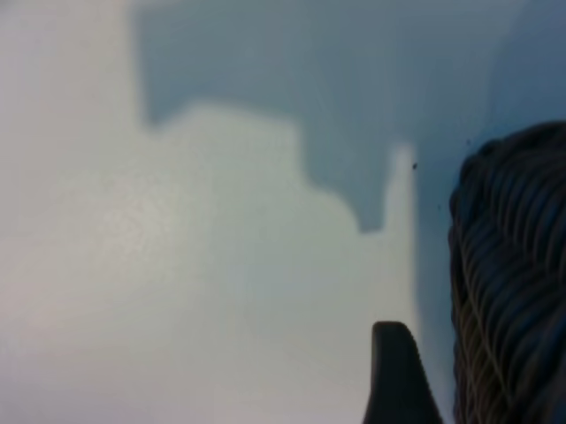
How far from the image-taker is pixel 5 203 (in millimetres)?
141

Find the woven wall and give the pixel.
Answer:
(513, 283)

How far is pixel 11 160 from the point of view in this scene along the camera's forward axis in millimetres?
136
